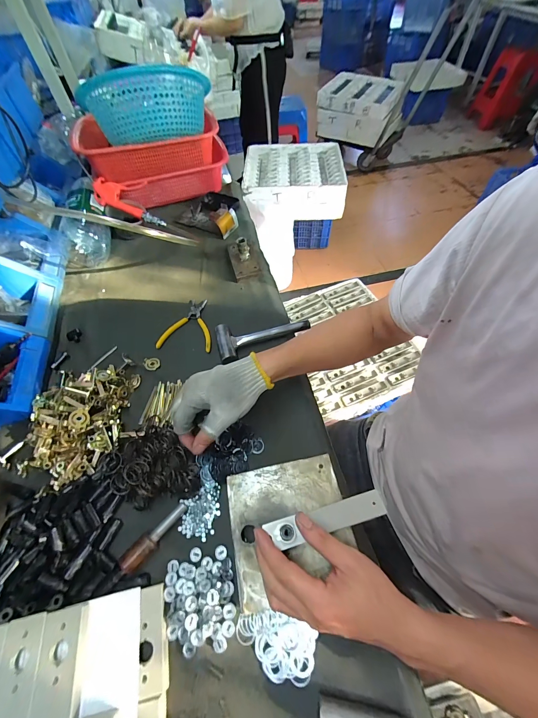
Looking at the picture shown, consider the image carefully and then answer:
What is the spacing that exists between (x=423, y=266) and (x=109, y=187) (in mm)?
737

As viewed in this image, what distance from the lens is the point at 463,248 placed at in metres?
0.262

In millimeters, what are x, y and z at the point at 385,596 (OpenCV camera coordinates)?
(116, 235, 279)

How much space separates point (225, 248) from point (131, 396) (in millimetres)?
400

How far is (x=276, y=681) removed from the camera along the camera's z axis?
30.2 cm

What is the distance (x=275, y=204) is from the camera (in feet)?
4.653

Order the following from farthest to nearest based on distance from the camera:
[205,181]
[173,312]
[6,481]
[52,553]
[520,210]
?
[205,181] > [173,312] > [6,481] > [52,553] > [520,210]

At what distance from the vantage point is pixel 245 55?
4.970 feet

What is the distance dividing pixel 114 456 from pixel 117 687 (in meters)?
0.248

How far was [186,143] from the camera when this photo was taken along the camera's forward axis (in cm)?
69.5

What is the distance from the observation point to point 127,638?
32.1 cm

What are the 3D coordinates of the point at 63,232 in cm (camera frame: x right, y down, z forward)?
(-49.6, -30.6, 68.0)

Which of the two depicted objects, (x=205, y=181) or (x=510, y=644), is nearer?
(x=510, y=644)

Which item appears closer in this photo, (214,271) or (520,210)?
(520,210)

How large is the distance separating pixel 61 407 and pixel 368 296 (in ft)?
3.425

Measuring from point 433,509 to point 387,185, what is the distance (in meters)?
2.688

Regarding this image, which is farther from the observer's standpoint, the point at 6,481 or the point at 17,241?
the point at 17,241

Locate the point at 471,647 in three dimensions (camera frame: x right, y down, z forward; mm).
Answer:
(188, 269, 263)

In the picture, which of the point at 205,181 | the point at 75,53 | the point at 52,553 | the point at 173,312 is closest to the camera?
the point at 52,553

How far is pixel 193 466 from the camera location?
417 millimetres

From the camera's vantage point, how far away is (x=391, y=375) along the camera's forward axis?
0.937m

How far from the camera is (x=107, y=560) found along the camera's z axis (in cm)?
36.4

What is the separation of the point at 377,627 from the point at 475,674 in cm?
9.2
